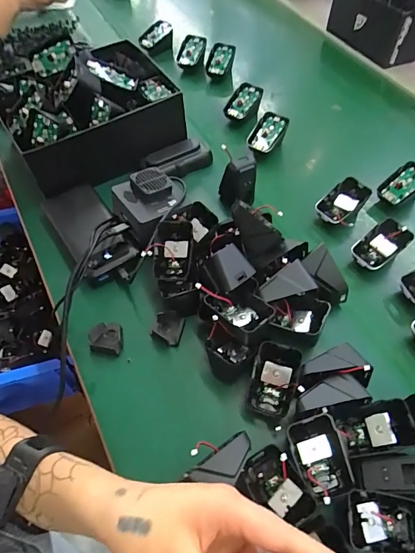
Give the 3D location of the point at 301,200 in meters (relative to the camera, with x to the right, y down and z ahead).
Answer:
(0.367, -0.285, 1.480)

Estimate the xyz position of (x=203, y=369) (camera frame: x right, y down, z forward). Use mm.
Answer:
(-4, 103, 404)

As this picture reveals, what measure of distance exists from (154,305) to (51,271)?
191 millimetres

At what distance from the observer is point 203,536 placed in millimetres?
203

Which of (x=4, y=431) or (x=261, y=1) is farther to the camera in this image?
(x=261, y=1)

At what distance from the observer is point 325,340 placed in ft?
1.365

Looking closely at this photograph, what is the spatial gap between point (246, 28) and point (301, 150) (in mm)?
420

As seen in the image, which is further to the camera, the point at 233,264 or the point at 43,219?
the point at 43,219

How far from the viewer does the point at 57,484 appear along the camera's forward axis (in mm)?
249

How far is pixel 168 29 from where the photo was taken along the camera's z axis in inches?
31.89

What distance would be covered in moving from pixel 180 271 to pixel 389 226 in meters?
0.272

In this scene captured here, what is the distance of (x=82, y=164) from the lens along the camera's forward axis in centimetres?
53.8

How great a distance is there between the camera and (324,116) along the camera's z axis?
1272mm

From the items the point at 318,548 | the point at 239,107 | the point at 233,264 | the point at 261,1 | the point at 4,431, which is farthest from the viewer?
the point at 261,1

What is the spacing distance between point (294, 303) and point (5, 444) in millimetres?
307

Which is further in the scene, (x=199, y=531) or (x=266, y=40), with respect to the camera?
(x=266, y=40)

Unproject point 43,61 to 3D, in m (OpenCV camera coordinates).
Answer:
(-0.235, -0.307, 0.586)

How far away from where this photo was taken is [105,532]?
0.210 metres

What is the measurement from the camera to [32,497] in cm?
26.1

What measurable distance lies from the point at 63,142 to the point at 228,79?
38.1cm

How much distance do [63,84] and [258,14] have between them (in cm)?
81.8

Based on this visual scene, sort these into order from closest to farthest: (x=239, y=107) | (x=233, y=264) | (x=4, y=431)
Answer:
(x=4, y=431) < (x=233, y=264) < (x=239, y=107)

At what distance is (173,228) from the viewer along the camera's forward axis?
44.5 cm
